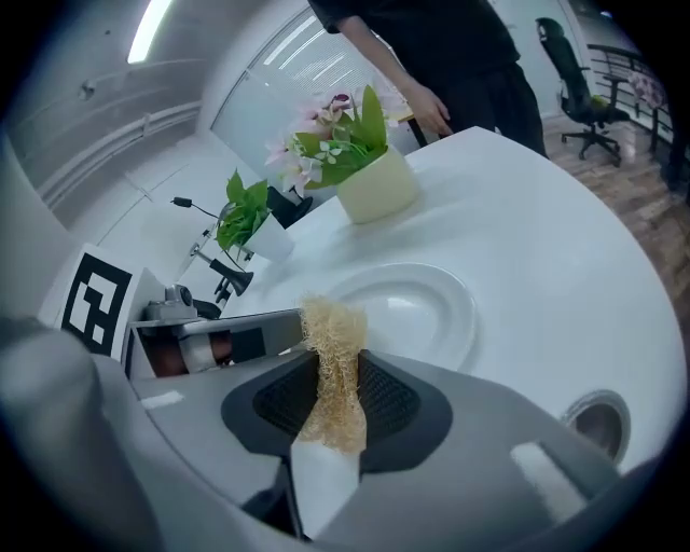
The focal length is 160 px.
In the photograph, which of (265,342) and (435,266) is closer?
(265,342)

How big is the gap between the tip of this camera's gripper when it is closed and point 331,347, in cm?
1.3

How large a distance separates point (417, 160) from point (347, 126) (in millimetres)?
191

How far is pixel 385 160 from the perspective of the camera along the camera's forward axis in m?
0.18

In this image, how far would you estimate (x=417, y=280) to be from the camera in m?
0.13

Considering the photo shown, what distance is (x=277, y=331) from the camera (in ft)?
0.36

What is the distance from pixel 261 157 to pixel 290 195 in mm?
726

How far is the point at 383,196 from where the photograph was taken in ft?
0.68

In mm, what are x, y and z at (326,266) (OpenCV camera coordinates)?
(-27, -6, 250)

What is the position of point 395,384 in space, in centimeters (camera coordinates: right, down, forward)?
(2.3, 5.1, 6.3)

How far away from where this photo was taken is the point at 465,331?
0.289 ft

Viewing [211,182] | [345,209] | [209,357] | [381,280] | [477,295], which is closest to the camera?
[209,357]

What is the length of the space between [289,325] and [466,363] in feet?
0.41

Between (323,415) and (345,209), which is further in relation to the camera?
(345,209)

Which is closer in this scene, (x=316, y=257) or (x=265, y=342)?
(x=265, y=342)

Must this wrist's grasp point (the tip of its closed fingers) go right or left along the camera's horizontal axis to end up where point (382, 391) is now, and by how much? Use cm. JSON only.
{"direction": "right", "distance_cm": 2.7}

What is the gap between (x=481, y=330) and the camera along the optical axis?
8.4 centimetres

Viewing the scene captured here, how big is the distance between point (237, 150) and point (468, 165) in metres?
2.96

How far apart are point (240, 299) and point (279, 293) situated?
0.25 metres

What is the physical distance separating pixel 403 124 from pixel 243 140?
2.16 meters

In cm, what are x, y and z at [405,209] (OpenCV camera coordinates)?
(8.6, -8.5, 21.0)

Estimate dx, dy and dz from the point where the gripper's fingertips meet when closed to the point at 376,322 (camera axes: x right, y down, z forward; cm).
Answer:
(3.6, -0.8, 3.1)

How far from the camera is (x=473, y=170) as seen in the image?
0.17 meters

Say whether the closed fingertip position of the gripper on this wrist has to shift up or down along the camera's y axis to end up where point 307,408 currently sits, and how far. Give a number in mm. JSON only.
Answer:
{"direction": "down", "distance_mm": 32}

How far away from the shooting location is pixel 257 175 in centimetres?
219.2

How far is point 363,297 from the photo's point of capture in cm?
16.0

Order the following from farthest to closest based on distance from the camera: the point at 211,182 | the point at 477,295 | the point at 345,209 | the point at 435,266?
the point at 211,182, the point at 345,209, the point at 435,266, the point at 477,295
